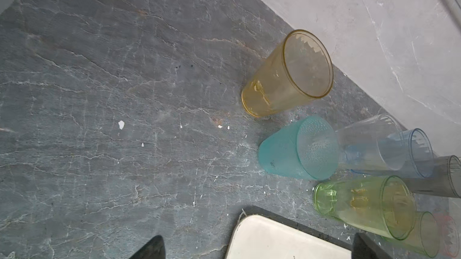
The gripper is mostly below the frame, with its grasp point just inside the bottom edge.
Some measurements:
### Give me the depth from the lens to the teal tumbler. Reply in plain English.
About 24.8 cm.

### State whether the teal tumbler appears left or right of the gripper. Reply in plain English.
Right, I think.

